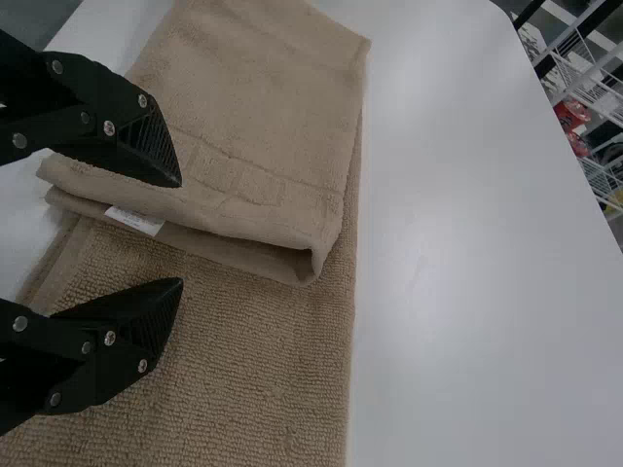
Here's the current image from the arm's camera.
Q: Estimate the camera's range to the white label at (136, 221). A rough figure will do.
A: 8in
Q: Which one is more in the foreground, the surface at (537, 288) or the surface at (268, 205)?
A: The surface at (268, 205)
Q: Range to the surface at (318, 234)? A rough figure will do.
A: 10in
Q: The surface at (85, 361) or the towel at (263, 126): which one is farther away from the camera?
A: The towel at (263, 126)
Q: Camera-to-surface at (304, 238) range? A rough figure will do.
A: 9in
